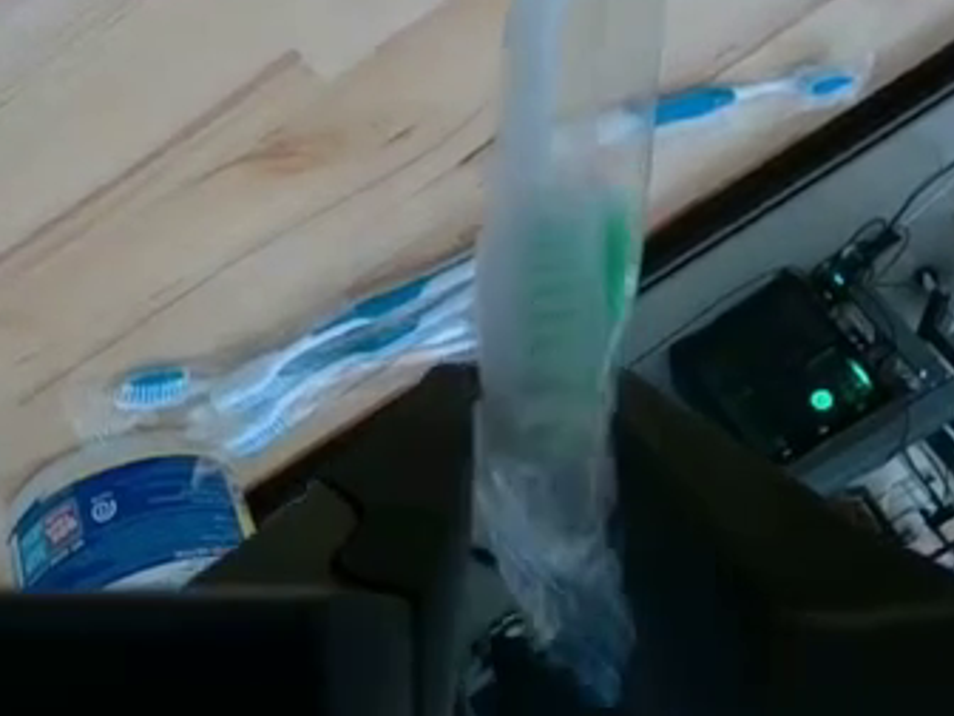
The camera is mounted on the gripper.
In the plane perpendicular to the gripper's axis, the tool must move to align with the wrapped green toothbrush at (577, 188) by 0 centimeters right and 3 centimeters up.
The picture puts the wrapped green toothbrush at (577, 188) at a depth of 10 centimeters.
